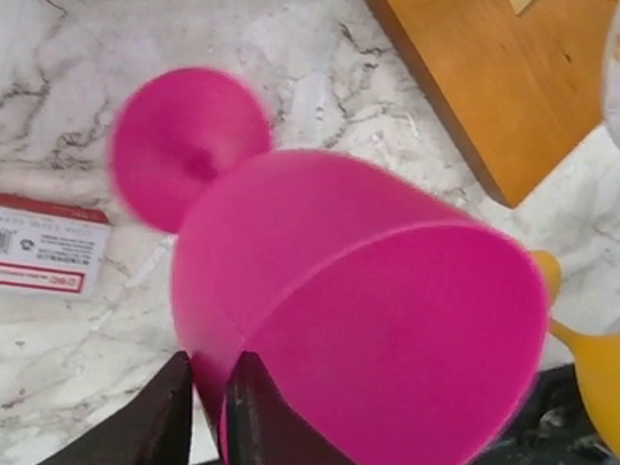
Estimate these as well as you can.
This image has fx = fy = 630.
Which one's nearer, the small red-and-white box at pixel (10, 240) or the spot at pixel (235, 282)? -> The spot at pixel (235, 282).
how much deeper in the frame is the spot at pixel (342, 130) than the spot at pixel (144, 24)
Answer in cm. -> 6.5 cm.
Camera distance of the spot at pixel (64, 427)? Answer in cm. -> 30.1 cm.
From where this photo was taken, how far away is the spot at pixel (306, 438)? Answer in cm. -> 8.9 cm.
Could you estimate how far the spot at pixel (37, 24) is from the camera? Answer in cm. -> 22.3 cm.
